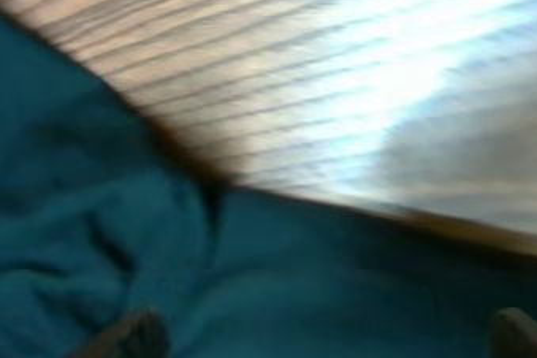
Is the black fabric located at <18, 222> found on the right side of the jaws from the camera's view? nope
Tell me how much farther the gripper must advance to line up with the black fabric located at <18, 222>. 138 millimetres
